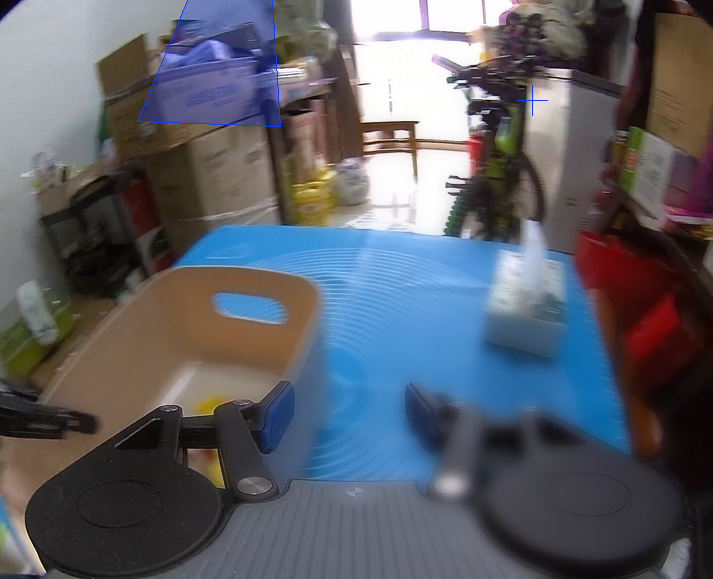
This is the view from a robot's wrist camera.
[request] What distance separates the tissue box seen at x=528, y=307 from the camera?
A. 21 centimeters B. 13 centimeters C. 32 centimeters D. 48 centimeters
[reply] C
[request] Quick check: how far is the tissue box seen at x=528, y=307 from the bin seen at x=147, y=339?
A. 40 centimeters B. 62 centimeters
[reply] A
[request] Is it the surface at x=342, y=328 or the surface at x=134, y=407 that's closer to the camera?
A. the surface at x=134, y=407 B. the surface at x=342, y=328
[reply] A
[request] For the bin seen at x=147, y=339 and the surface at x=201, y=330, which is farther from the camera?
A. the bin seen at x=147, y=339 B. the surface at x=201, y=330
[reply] B
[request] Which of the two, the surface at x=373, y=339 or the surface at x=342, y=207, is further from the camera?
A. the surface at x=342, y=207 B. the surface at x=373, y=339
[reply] A
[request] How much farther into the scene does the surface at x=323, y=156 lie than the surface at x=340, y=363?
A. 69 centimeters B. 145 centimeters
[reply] B
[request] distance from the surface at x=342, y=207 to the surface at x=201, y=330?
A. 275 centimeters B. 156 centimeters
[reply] B
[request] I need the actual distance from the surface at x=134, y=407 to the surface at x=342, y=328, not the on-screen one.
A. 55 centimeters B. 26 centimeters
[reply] B
